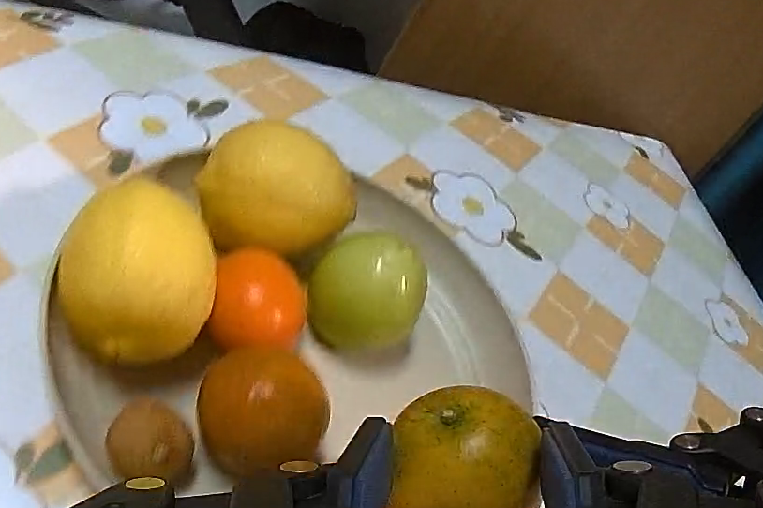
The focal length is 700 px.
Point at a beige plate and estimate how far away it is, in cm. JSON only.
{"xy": [466, 341], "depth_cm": 31.5}
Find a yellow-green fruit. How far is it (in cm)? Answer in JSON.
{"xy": [138, 252], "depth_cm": 20.3}
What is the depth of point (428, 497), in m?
0.161
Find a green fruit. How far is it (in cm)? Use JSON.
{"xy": [366, 291], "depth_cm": 26.3}
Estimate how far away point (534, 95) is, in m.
0.629
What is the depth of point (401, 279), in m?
0.269
